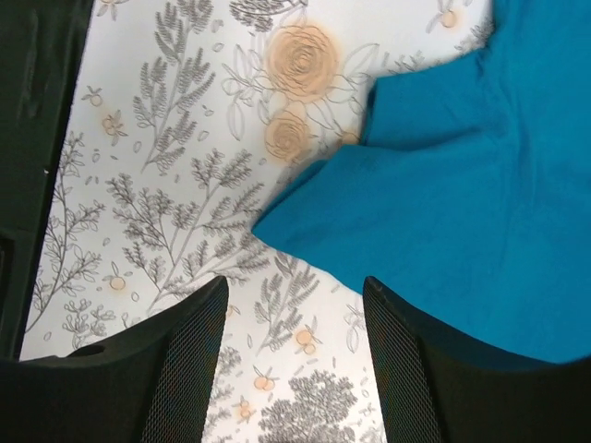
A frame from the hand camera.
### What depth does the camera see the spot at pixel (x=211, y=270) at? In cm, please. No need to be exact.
about 24 cm

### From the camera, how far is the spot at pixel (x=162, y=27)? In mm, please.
about 186 mm

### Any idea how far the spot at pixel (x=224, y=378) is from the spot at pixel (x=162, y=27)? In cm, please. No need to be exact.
about 23 cm

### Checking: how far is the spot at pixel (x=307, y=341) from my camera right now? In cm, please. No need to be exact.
about 27 cm

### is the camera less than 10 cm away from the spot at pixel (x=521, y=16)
no

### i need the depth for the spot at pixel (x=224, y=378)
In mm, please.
about 267 mm

